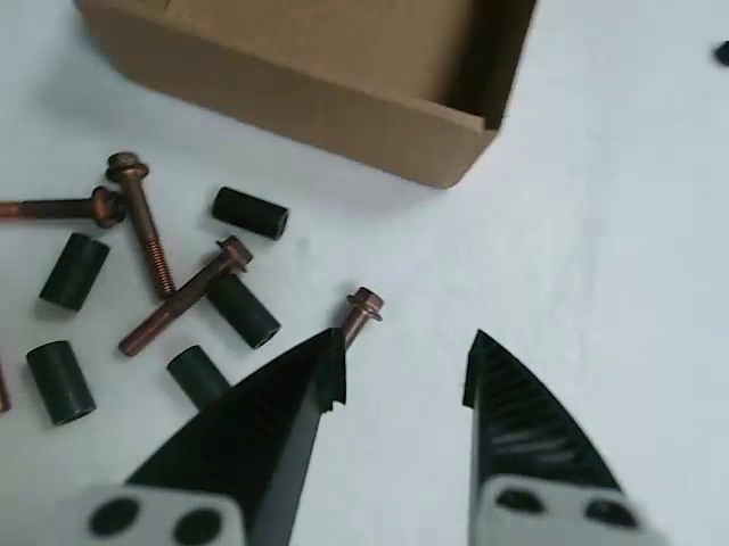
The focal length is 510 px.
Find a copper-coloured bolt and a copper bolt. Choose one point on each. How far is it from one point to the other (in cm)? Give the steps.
Copper-coloured bolt: at (234, 258), depth ≈ 24.4 cm
Copper bolt: at (128, 171), depth ≈ 24.9 cm
Gap across the image ≈ 6.7 cm
Depth gap = 24.9 − 24.4 = 0.5 cm
Distance = √(gap across the image² + depth gap²) = √(6.7² + 0.5²) = 6.7 cm
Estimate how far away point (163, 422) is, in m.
0.231
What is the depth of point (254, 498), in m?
0.079
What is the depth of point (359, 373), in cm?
24.5
